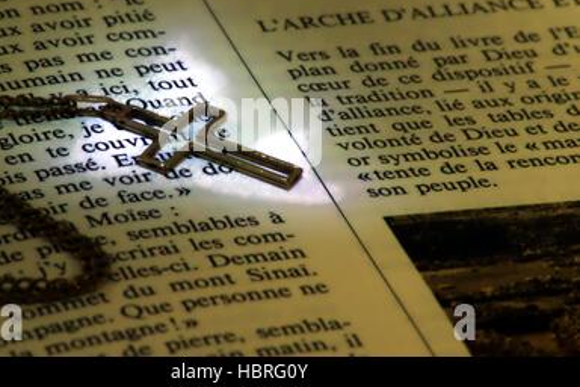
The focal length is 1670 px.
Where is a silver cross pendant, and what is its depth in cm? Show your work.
Position in the image: (189, 141)
Opposite edges: (74, 99), (298, 177)
Size in pixels = √((298 - 74)² + (177 - 99)²) = 237 px
True size ≈ 3.3 cm
Distance from the camera = focal length × true size / size in pixels = 1670 × 3.3 / 237 = 23.3 cm
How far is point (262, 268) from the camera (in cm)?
21.6
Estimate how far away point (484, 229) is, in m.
0.225
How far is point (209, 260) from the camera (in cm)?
21.7
